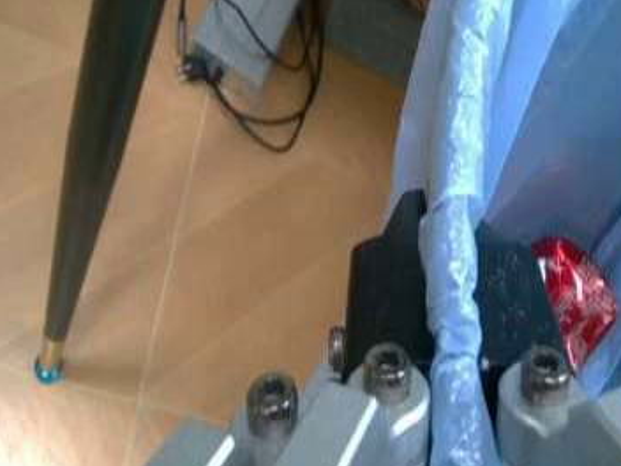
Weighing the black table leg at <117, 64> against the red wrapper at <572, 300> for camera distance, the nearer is the red wrapper.
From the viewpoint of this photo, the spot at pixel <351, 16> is 114.5 cm away.
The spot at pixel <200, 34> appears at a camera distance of 103.6 cm.
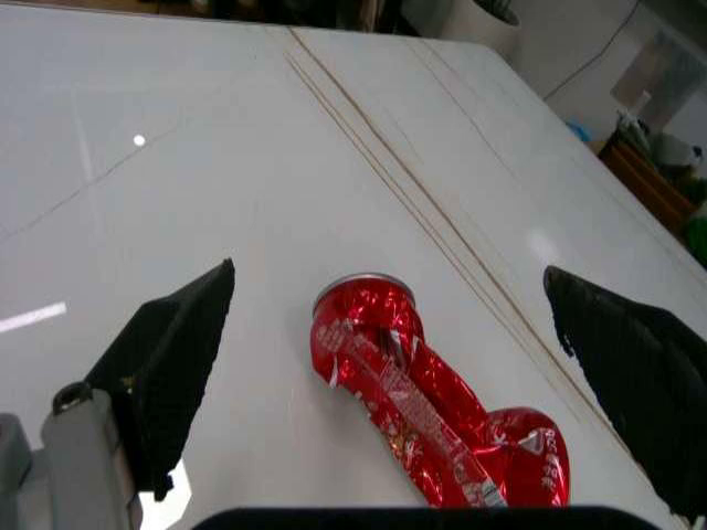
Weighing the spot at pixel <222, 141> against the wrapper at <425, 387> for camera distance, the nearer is the wrapper at <425, 387>.
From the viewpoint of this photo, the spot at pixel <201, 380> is 9.3 cm away.
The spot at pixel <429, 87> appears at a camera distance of 42.3 cm.
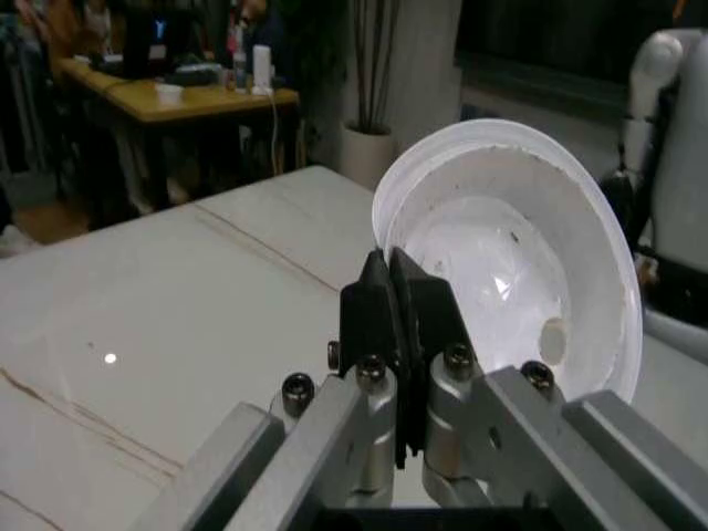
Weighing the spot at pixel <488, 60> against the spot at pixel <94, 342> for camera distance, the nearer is the spot at pixel <94, 342>.
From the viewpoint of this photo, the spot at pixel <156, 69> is 173.6 cm away.
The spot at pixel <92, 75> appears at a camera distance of 161.5 cm.
